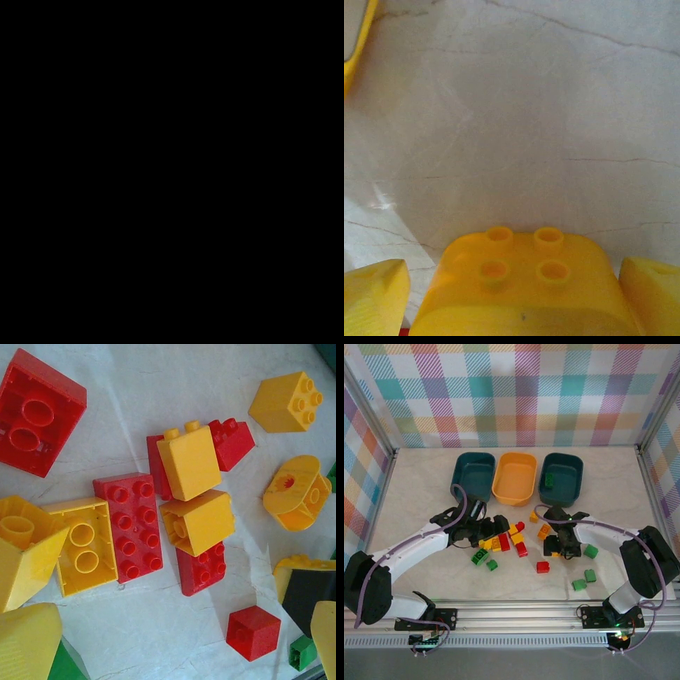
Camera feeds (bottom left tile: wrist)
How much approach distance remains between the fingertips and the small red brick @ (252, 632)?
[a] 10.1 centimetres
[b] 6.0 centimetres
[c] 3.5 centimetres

[a] 10.1 centimetres

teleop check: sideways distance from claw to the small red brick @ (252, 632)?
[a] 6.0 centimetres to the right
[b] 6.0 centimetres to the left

[a] 6.0 centimetres to the right

